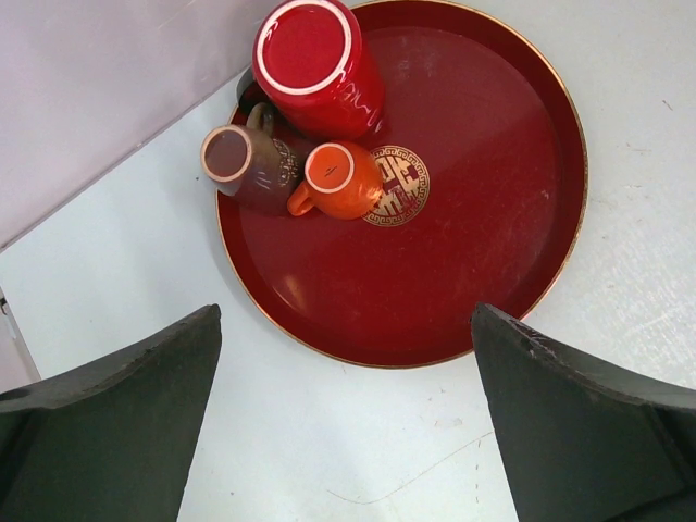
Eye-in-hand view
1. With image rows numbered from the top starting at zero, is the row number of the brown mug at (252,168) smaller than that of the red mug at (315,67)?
no
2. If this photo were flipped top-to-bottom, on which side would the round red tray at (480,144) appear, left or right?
right
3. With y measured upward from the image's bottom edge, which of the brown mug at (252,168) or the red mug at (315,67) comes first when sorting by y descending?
the red mug
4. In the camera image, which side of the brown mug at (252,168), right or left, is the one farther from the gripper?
left
